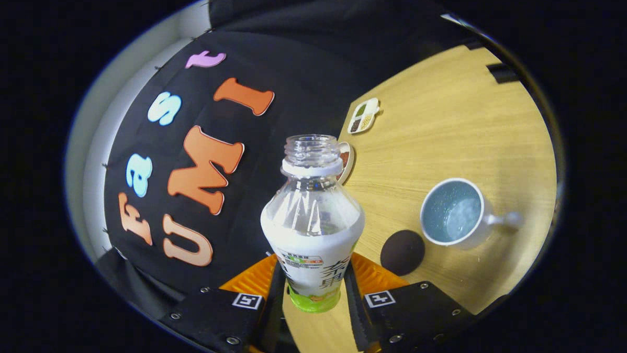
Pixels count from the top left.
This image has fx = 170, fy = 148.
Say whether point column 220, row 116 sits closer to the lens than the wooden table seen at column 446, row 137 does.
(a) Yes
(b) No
(b) No
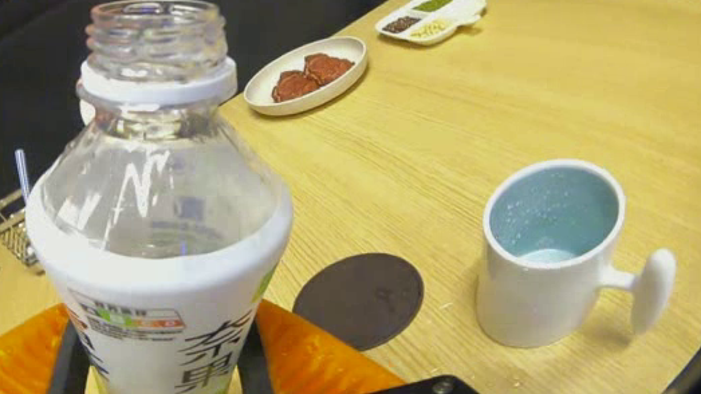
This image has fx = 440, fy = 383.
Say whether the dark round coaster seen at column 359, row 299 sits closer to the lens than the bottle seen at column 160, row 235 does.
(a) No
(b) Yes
(a) No
